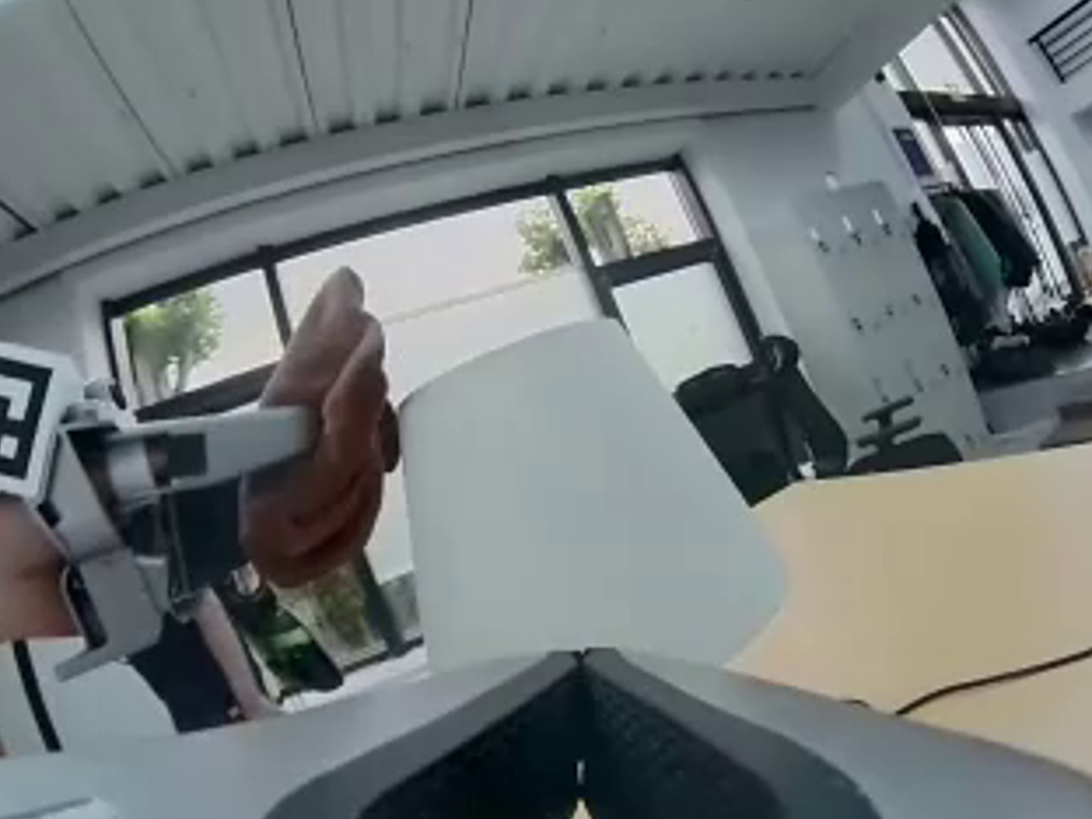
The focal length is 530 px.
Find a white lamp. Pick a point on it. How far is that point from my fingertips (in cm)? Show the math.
Where the fingertips would meet: pixel (555, 641), depth ~ 10.7 cm
White lamp: pixel (579, 516), depth ~ 22.2 cm
Ahead = object depth - fingertip depth = 22.2 - 10.7 = 11.5 cm
Right of the fingertips ~ 0.3 cm
Down from the fingertips ~ 0.0 cm
Straight-line distance = sqrt(ahead**2 + right**2 + down**2) = sqrt(11.5**2 + 0.3**2 + 0.0**2) = 11.5 cm
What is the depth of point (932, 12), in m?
2.321
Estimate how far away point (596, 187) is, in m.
3.035
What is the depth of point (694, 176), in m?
3.139
